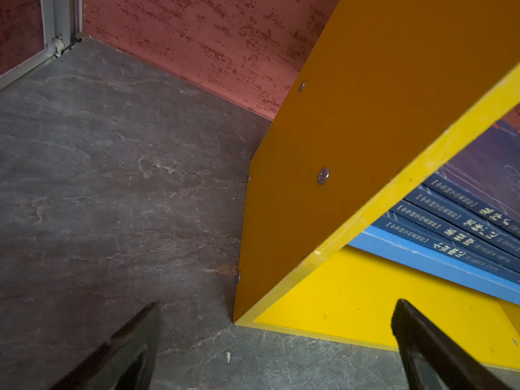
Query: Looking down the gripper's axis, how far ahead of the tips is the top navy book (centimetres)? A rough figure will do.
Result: About 10 centimeters
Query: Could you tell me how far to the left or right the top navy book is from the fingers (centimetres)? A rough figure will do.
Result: Right 18 centimeters
